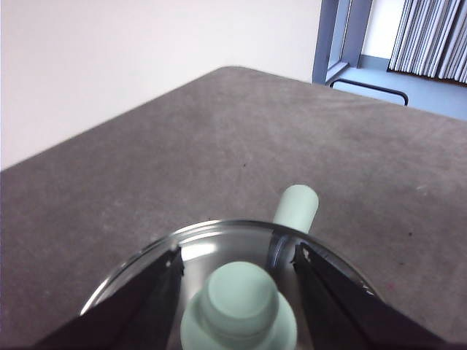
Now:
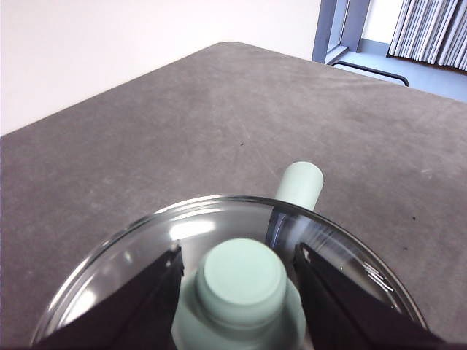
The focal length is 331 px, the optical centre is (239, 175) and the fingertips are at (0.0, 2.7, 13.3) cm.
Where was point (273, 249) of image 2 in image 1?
[271, 269]
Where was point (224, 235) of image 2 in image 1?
[227, 257]
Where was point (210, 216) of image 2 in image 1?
[213, 238]
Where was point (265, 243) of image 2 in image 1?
[263, 264]
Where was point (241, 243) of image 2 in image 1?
[239, 266]
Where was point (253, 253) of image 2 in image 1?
[250, 275]
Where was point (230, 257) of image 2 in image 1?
[230, 277]
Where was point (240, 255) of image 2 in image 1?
[238, 277]
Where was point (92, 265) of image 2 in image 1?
[111, 286]
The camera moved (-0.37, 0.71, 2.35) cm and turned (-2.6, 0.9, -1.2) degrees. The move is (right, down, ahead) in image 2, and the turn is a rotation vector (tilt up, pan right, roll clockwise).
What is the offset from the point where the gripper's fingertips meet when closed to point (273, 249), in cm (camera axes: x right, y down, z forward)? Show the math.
In image 1: (271, 269)
Lens distortion: small
Corrected for the turn = (271, 269) rotated by (2.6, -0.9, 1.2) degrees = (264, 253)
Disparity in x = 264 - 273 = -9 px, too small to triangulate
Depth by eye ≈ 17.5 cm
Right of the camera = (x - centre x) × depth / focal length = (273 - 239) × 17.5 / 331 = 1.8 cm
Down from the camera = (y - centre y) × depth / focal length = (249 - 175) × 17.5 / 331 = 3.9 cm
From the fingertips = (right, down, depth) - fingertips = (1.8, 3.9, 17.5) - (0.0, 2.7, 13.3) = (1.8, 1.2, 4.2) cm
Is that point where the fingertips would close? no
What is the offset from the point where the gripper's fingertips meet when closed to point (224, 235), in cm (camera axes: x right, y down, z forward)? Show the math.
In image 1: (227, 257)
Lens distortion: small
Corrected for the turn = (227, 257) rotated by (2.6, -0.9, 1.2) degrees = (220, 241)
Disparity in y = 241 - 235 = 6 px, too small to triangulate
Depth by eye ≈ 18.2 cm
Right of the camera = (x - centre x) × depth / focal length = (224 - 239) × 18.2 / 331 = -0.8 cm
Down from the camera = (y - centre y) × depth / focal length = (235 - 175) × 18.2 / 331 = 3.3 cm
From the fingertips = (right, down, depth) - fingertips = (-0.8, 3.3, 18.2) - (0.0, 2.7, 13.3) = (-0.8, 0.6, 4.9) cm
Is that point where the fingertips would close? no
